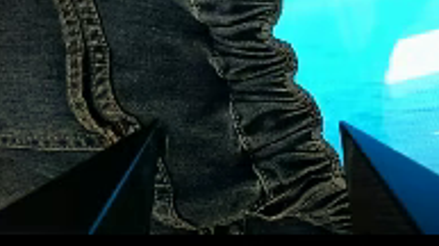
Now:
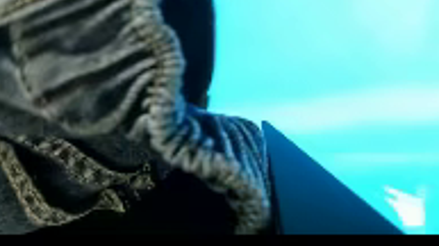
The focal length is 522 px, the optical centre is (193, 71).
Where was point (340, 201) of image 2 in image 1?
on the gripper
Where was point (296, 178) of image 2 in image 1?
on the gripper
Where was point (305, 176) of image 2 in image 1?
on the gripper
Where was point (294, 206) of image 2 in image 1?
on the gripper
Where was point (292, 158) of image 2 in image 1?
on the gripper
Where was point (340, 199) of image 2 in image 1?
on the gripper
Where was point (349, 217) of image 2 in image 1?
on the gripper
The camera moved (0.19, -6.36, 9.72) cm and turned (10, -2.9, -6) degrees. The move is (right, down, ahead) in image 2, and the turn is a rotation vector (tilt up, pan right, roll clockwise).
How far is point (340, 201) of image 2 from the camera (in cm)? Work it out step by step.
Match in image 1: it moves with the camera, so can't triangulate
Depth by eye: about 11.0 cm
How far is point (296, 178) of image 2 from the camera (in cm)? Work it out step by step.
Match in image 1: it moves with the camera, so can't triangulate
Depth by eye: about 12.2 cm
